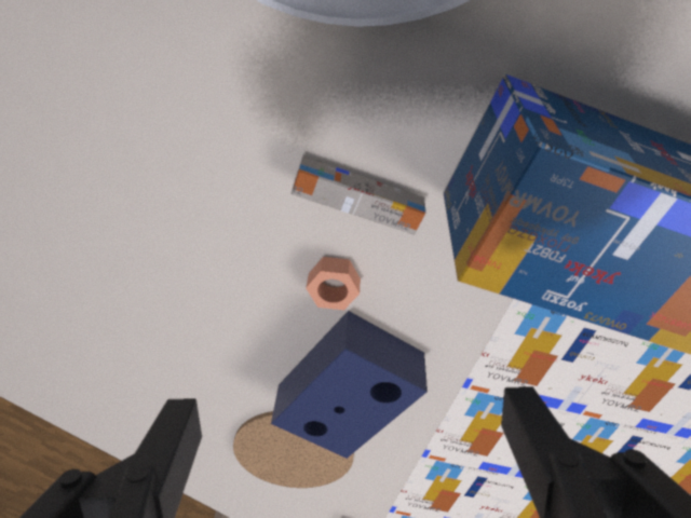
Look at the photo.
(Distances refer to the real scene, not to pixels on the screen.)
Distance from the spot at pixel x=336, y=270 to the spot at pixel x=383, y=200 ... 53mm
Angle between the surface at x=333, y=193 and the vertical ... 90 degrees
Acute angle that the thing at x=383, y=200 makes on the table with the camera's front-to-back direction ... 75 degrees
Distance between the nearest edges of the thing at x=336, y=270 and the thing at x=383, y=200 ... 37mm
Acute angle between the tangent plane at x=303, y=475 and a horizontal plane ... 0 degrees
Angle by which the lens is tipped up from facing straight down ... 36 degrees
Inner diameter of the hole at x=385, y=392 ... 18mm
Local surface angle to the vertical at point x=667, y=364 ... 90 degrees
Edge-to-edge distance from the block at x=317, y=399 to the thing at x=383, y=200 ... 72mm
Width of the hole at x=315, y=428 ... 15mm
